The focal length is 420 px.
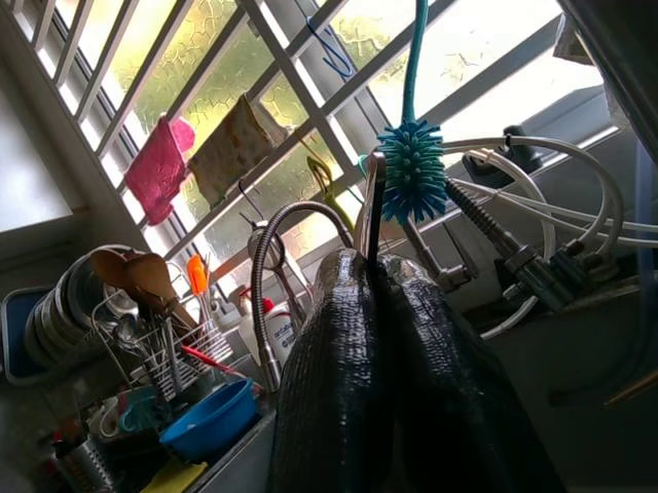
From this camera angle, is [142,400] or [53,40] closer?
[142,400]

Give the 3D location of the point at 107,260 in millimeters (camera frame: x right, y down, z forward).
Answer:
(-398, 35, 732)

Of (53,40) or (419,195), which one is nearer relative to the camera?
(419,195)

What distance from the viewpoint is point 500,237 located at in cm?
32.7

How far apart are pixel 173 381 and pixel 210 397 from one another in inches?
3.02

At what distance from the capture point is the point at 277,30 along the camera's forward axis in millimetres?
650

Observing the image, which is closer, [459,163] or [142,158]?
[459,163]

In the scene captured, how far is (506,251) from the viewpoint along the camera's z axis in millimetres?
324

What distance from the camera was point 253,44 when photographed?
727 mm

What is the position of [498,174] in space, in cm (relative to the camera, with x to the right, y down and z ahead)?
(21.5, -8.5, 51.2)

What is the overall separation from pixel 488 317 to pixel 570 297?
0.655 feet

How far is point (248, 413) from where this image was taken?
653mm

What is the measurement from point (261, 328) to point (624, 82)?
0.41 meters

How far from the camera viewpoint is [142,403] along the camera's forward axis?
0.78 meters

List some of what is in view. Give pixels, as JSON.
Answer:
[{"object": "handle", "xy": [372, 212]}]

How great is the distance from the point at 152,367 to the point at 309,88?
577 millimetres

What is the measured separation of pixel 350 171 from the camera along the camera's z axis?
635 mm

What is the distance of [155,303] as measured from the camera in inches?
30.37
